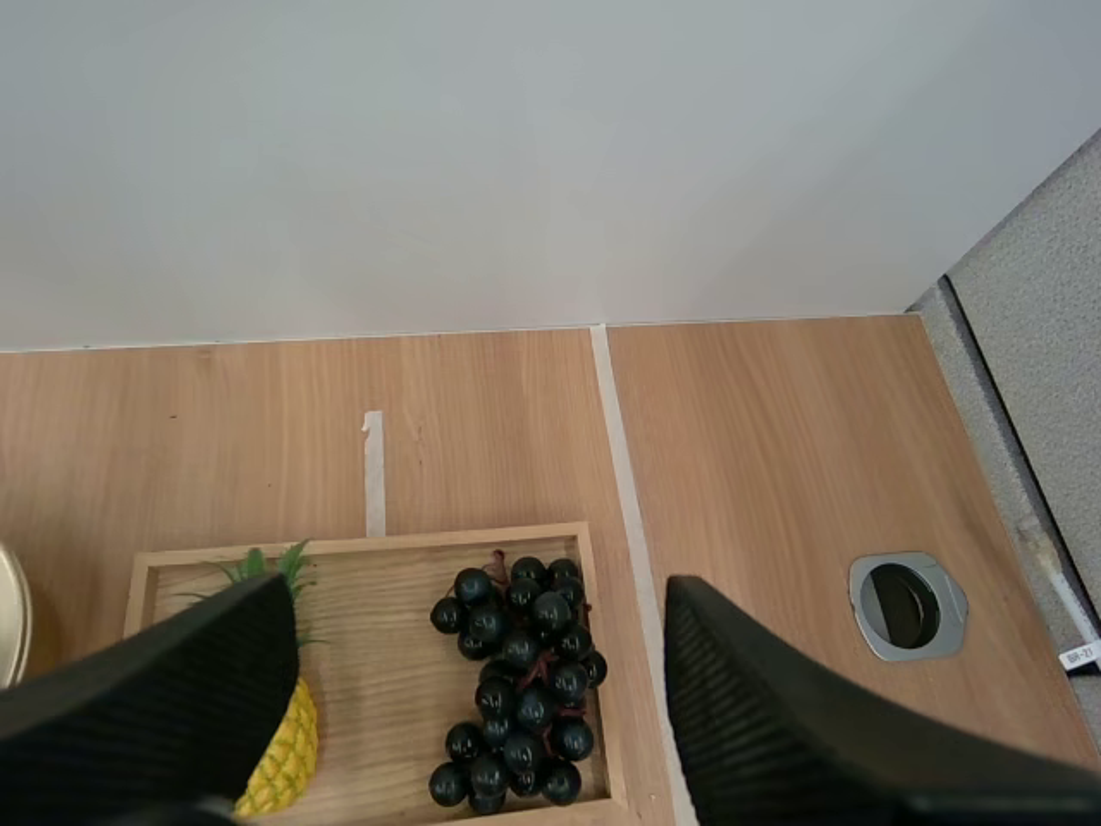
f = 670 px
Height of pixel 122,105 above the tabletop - 20 cm
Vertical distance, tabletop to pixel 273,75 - 21 cm
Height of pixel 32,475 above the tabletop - 0 cm
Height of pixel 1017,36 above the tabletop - 24 cm
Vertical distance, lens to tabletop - 42 cm
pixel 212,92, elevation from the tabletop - 20 cm
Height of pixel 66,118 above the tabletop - 19 cm
